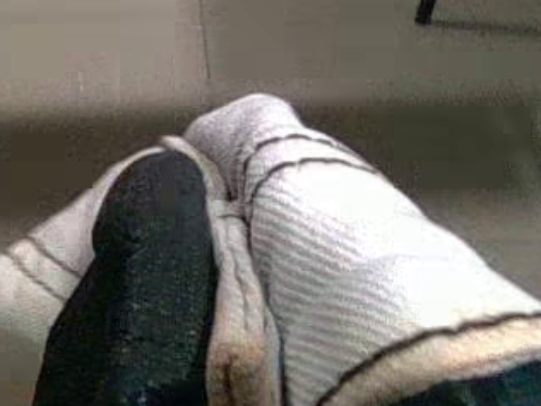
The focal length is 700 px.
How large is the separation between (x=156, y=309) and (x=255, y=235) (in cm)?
1.9

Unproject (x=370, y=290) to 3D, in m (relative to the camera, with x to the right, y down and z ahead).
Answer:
(0.008, 0.007, 0.063)

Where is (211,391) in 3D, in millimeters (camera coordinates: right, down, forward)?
(-5, 16, 60)

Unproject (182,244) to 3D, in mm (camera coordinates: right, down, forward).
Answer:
(-9, 4, 70)

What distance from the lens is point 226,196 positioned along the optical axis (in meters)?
0.090

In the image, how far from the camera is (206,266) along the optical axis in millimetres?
70

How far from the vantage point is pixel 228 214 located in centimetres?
8.3

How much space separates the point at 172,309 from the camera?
63 mm

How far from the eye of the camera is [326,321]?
64 millimetres

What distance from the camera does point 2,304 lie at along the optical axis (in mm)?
107

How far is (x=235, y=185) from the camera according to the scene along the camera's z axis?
0.296 ft

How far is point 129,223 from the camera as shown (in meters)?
0.072

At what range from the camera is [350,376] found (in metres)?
0.060
